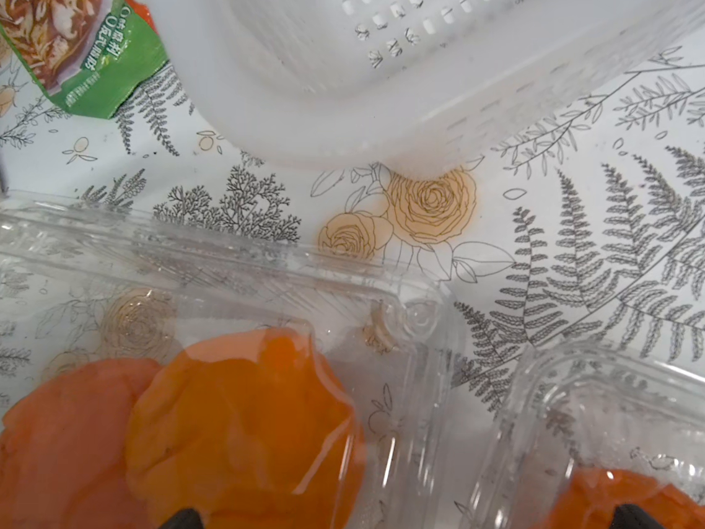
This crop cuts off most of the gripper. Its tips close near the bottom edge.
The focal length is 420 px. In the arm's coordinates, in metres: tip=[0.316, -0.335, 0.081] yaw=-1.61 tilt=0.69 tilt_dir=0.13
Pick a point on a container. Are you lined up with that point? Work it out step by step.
Container: pixel (54, 286)
Going straight down, the gripper lands at: (426, 466)
Error right in the image ≈ -0.182 m
Error up in the image ≈ 0.075 m
Image right, in the arm's axes = (cos(yaw), sin(yaw)) = (cos(-1.61), sin(-1.61)) = (-0.039, -0.999)
Image up, in the arm's axes = (-sin(yaw), cos(yaw)) = (0.999, -0.039)
Move = error right × image right + error up × image up = -0.182 × (-0.039, -0.999) + 0.075 × (0.999, -0.039) = (0.082, 0.179) m
Target = tip + move = (0.316, -0.335) + (0.082, 0.179) = (0.398, -0.156) m
Distance to move = √(0.082² + 0.179²) = 0.197 m
Lined up (within 0.02 m)? 0.197 ≥ 0.02, so no
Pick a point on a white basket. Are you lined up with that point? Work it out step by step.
White basket: pixel (360, 41)
Going straight down, the gripper lands at: (426, 466)
Error right in the image ≈ -0.027 m
Error up in the image ≈ 0.178 m
Image right, in the arm's axes = (cos(yaw), sin(yaw)) = (cos(-1.61), sin(-1.61)) = (-0.039, -0.999)
Image up, in the arm's axes = (-sin(yaw), cos(yaw)) = (0.999, -0.039)
Move = error right × image right + error up × image up = -0.027 × (-0.039, -0.999) + 0.178 × (0.999, -0.039) = (0.179, 0.020) m
Target = tip + move = (0.316, -0.335) + (0.179, 0.020) = (0.495, -0.315) m
Distance to move = √(0.179² + 0.020²) = 0.180 m
Lined up (within 0.02 m)? 0.180 ≥ 0.02, so no
